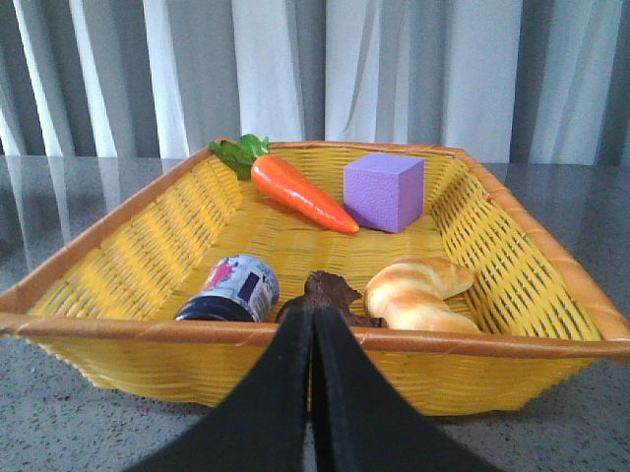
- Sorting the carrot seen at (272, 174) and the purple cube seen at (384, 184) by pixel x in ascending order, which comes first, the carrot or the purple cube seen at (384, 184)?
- The carrot.
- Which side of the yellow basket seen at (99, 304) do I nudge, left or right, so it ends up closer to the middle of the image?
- Left.
